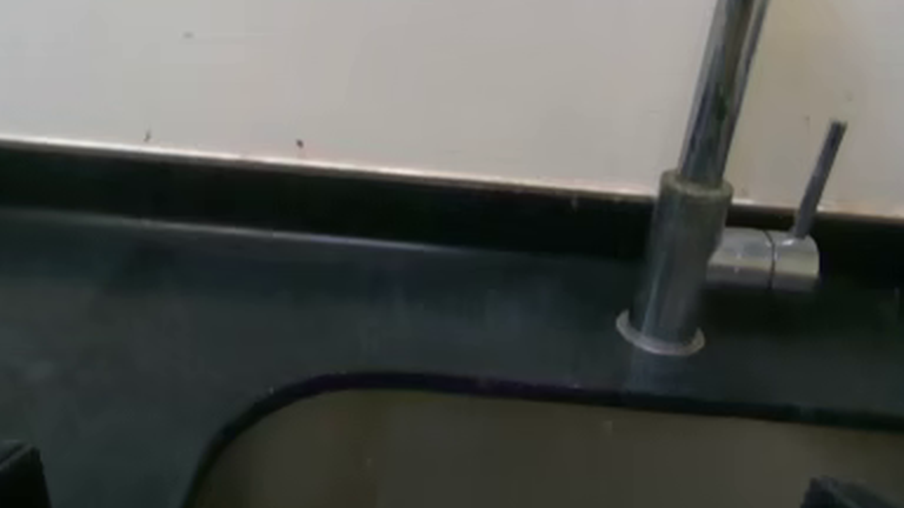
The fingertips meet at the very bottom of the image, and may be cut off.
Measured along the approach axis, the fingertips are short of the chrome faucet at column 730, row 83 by 29.3 cm.
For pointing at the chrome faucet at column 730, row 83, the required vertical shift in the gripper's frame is down.
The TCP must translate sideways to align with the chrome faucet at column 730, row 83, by 14.4 cm to the right.
